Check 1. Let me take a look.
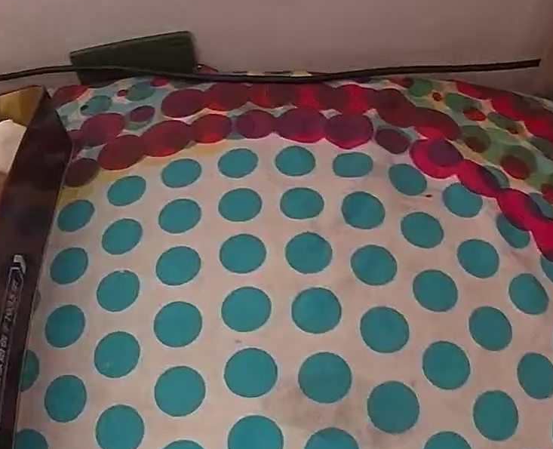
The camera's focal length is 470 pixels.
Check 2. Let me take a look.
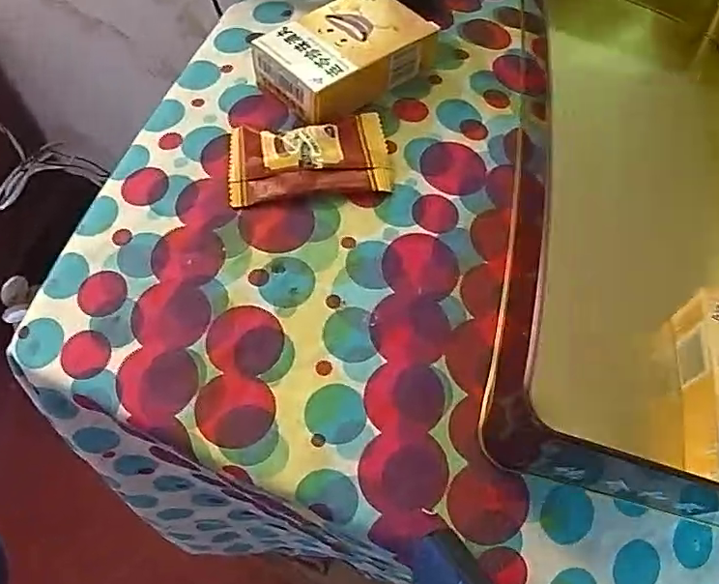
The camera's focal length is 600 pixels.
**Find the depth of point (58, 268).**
It's about 10.0 inches away.

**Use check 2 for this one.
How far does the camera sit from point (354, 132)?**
About 11.3 inches from the camera.

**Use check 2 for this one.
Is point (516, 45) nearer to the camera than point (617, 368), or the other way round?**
Point (617, 368) sits closer.

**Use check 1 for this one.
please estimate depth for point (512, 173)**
Maybe 11.2 inches.

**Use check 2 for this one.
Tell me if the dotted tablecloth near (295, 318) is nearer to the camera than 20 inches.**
yes

